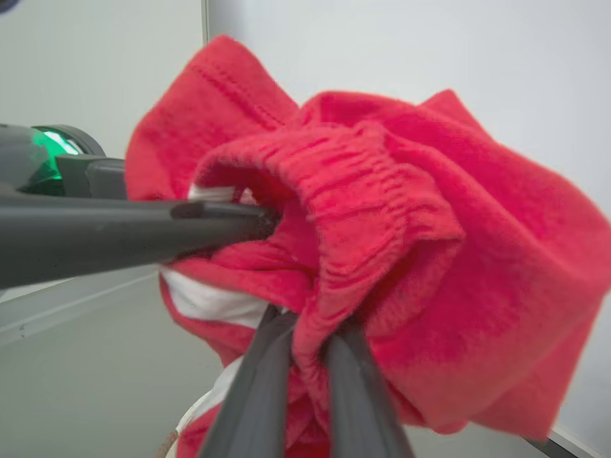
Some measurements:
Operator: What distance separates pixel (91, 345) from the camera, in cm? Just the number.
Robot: 73.2
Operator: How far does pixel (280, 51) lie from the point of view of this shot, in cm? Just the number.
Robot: 83.0
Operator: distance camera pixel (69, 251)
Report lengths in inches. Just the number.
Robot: 2.8
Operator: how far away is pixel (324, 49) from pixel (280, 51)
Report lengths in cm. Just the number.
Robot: 16.6
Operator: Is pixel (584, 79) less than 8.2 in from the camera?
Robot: no
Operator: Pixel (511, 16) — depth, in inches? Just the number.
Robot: 17.3
